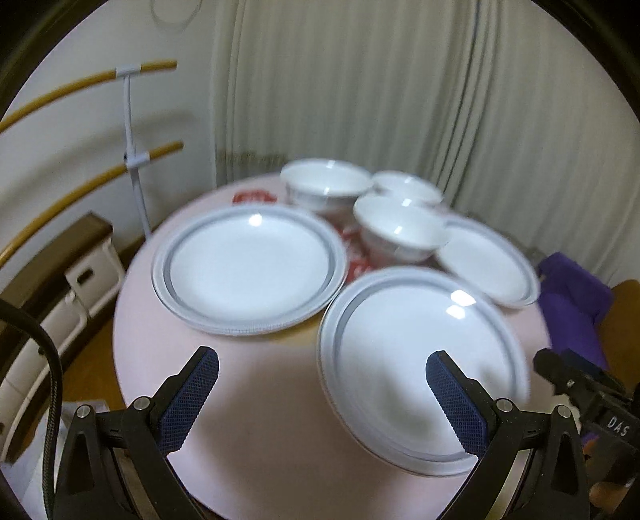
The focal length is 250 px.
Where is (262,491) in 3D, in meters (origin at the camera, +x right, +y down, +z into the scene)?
(-0.041, 0.166, 0.140)

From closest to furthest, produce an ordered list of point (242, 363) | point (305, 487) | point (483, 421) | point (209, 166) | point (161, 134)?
point (483, 421), point (305, 487), point (242, 363), point (161, 134), point (209, 166)

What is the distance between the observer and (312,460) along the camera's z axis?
0.164 metres

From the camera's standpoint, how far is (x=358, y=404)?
0.194 m

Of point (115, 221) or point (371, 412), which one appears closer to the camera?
point (371, 412)

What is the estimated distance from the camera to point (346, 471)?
0.519ft

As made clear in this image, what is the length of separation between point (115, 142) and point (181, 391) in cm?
127.1

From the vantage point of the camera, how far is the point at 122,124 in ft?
2.437

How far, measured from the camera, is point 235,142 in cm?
136.7

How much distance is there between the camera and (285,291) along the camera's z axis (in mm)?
301

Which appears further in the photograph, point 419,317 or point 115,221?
point 115,221

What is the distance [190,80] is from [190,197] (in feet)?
2.243

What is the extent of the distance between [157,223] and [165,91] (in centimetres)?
72.0

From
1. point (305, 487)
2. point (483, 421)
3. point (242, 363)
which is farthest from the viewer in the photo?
point (242, 363)

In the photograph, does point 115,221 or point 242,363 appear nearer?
point 242,363

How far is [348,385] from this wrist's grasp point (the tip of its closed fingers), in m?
0.104

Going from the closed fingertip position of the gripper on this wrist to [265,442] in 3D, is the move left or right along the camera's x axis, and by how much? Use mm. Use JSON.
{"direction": "left", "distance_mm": 40}

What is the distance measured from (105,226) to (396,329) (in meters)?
1.299

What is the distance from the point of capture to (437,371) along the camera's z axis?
9.5cm

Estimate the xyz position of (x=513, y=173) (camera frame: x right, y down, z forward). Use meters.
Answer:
(0.869, -0.445, 0.807)

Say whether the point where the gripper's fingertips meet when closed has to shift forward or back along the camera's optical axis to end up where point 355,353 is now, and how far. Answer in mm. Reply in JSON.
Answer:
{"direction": "forward", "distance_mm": 106}

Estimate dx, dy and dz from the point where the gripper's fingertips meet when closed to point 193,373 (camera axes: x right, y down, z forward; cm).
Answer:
(-4.6, 0.3, -4.7)

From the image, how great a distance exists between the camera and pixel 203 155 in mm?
1249

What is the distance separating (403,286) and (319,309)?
0.110 metres

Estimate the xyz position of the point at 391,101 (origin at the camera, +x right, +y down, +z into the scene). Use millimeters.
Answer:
(351, -801, 940)

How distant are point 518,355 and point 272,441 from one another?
0.273 meters

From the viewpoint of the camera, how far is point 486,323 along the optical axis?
0.260m
